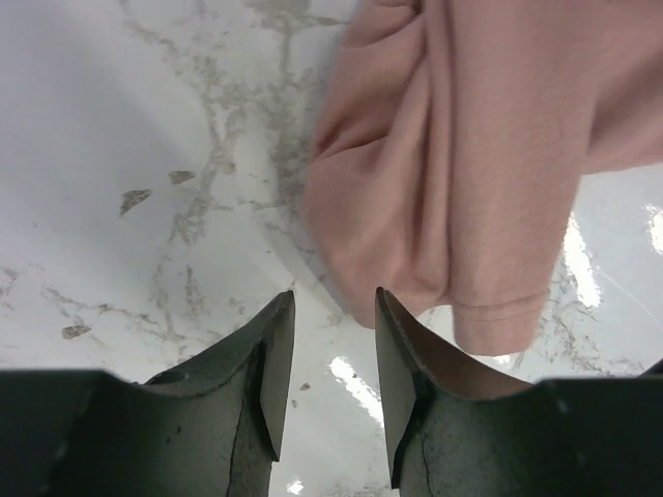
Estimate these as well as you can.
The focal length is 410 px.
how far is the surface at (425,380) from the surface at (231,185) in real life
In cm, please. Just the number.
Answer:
12.0
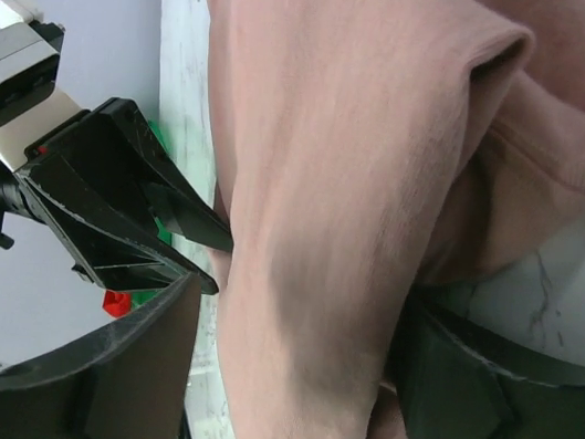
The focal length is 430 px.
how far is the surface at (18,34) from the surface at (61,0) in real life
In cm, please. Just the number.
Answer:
55.1
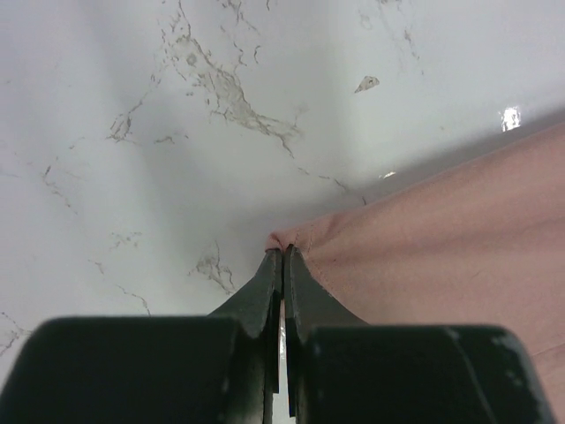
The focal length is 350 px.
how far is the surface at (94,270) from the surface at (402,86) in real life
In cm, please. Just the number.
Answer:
16.7
